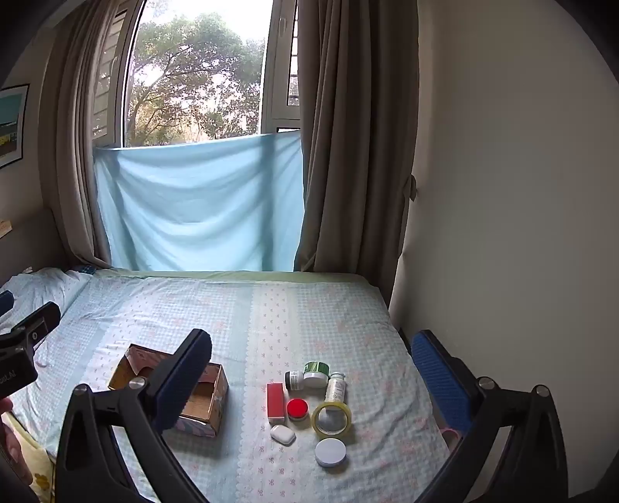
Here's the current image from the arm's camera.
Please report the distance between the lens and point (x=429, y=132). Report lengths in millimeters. about 769 millimeters
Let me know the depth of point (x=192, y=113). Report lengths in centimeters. about 94 centimeters
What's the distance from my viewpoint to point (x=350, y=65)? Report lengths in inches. about 27 inches
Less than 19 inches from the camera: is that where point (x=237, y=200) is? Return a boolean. false
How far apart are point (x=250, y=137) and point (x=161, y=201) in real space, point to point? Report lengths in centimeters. about 60 centimeters
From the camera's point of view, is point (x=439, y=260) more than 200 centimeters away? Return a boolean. false
